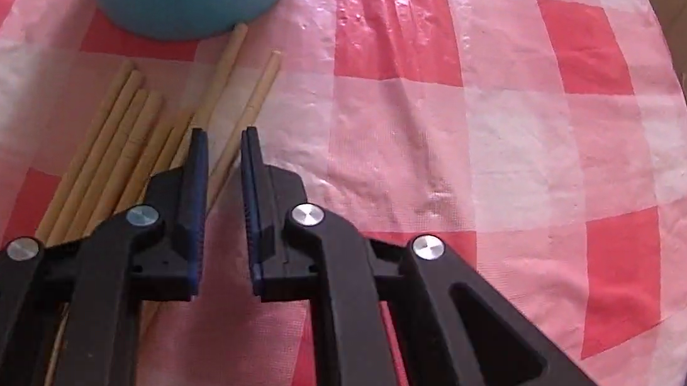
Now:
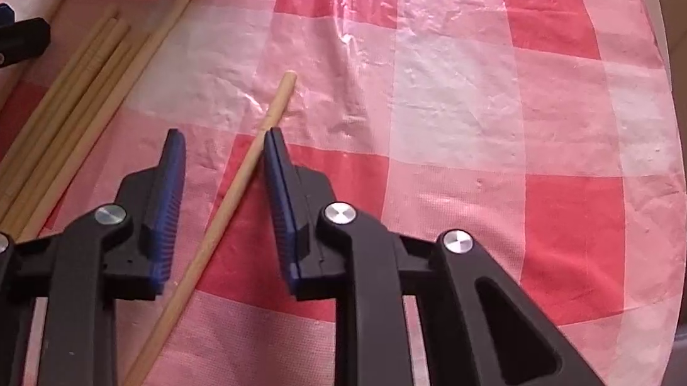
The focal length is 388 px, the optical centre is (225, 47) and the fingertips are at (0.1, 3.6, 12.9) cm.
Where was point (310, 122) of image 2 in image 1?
[396, 204]
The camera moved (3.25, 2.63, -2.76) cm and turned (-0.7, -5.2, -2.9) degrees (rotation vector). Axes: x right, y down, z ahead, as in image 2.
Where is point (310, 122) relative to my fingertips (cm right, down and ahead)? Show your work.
In image 1: (396, 204)
Lens distortion: too large to triangulate
Depth: about 13.2 cm
Right of the camera = (x - centre x) * depth / focal length = (310 - 225) * 13.2 / 388 = 2.9 cm
Down from the camera = (y - centre y) * depth / focal length = (122 - 47) * 13.2 / 388 = 2.6 cm
Offset = (right, down, depth) - fingertips = (2.9, 2.6, 13.2) - (0.1, 3.6, 12.9) = (2.8, -1.0, 0.3) cm
If I closed now, would that point be between the fingertips? maybe
